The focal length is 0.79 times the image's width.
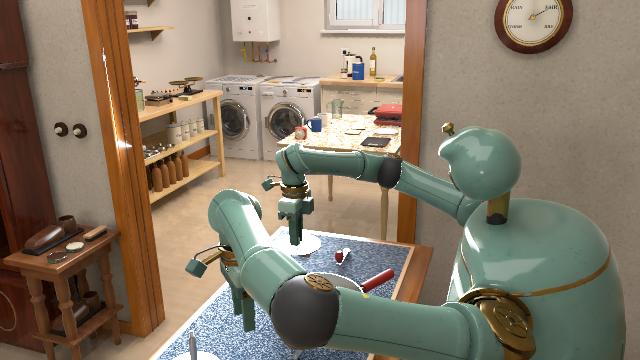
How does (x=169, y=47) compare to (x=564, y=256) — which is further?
(x=169, y=47)

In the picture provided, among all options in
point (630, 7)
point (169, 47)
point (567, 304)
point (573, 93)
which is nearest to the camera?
point (567, 304)

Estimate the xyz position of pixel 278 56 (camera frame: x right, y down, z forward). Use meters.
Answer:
(-0.470, -1.398, 5.774)

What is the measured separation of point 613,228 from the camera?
1740mm

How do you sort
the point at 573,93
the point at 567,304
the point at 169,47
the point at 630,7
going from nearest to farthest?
the point at 567,304 → the point at 630,7 → the point at 573,93 → the point at 169,47

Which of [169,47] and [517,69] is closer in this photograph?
[517,69]

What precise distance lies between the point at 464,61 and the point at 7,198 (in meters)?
2.065

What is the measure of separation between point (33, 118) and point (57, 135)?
128mm

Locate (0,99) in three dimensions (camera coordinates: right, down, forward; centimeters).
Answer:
(-140.3, -35.3, 223.9)

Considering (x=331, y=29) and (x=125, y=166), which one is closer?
(x=125, y=166)

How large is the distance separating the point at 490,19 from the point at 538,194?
62.3 centimetres

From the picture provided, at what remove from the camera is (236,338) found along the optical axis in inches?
45.31

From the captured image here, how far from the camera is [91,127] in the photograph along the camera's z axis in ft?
7.726

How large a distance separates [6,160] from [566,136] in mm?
2311

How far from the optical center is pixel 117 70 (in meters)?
2.285

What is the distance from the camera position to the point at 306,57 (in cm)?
566.9

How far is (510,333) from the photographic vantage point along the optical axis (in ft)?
2.393

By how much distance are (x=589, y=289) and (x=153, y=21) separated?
186.23 inches

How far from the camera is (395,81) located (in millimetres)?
4909

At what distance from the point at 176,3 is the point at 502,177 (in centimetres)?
488.3

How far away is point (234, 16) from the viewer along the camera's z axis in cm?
545.3

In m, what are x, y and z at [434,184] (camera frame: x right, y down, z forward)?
(0.286, 0.011, 1.274)

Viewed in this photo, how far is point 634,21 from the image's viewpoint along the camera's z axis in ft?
5.027
